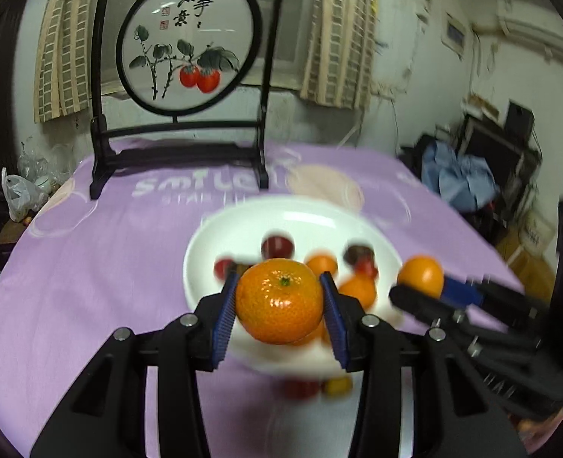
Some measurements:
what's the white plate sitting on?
the white plate is on the purple tablecloth.

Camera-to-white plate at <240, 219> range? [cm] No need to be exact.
31 cm.

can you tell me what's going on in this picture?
a black gripper is holding an orange fruit in front of a white plate of small fruits, with a round black-framed decoration standing behind it.

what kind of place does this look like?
it looks like an indoor room with pale walls and patterned curtains.

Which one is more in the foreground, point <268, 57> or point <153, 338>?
Point <153, 338>.

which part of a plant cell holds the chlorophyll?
chlorophyll is held in the chloroplasts.

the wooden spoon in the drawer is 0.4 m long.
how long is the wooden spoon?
the wooden spoon is 0.4 m long.

